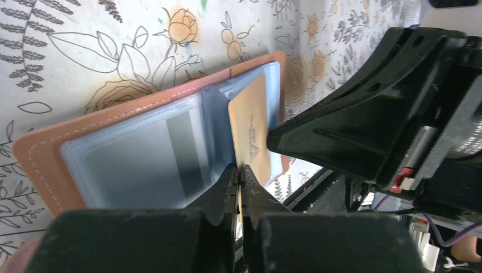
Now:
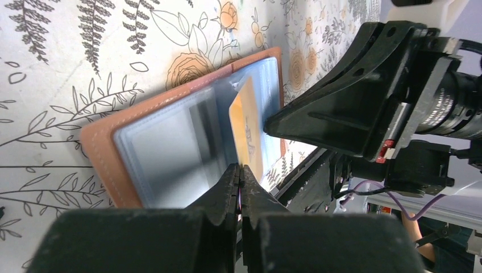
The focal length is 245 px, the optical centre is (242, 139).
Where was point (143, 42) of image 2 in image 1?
[39, 77]
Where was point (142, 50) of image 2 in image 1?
[39, 87]
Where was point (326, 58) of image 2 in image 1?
[340, 60]
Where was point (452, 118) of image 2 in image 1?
out of view
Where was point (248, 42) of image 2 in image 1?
[217, 55]
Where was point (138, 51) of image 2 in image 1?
[31, 88]
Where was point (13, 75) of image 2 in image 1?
out of view
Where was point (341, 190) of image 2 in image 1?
[359, 208]
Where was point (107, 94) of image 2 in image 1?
out of view
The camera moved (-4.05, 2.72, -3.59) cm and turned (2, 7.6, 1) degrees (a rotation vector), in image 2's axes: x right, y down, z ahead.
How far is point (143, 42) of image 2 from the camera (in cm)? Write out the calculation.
Match in image 1: (39, 77)
Lens distortion: small
Without the rotation = (39, 77) rotated by (-2, -7.6, -1) degrees = (-22, 83)
Shift in x = -22 − 143 = -165 px
Pixels from centre = -22 − 242 = -264 px
Depth = (focal length × move right − pixels from centre × move ahead) ÷ shift = (245 × (-4.05) − (-264) × (-3.59)) ÷ (-165) = (-992.25 − 947.76) ÷ (-165) = -1940.01 ÷ (-165) = 11.8 cm
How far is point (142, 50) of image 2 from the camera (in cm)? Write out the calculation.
Match in image 1: (39, 87)
Lens distortion: small
Without the rotation = (39, 87) rotated by (-2, -7.6, -1) degrees = (-22, 94)
Shift in x = -22 − 142 = -164 px
Pixels from centre = -22 − 242 = -264 px
Depth = (focal length × move right − pixels from centre × move ahead) ÷ shift = (245 × (-4.05) − (-264) × (-3.59)) ÷ (-164) = (-992.25 − 947.76) ÷ (-164) = -1940.01 ÷ (-164) = 11.8 cm
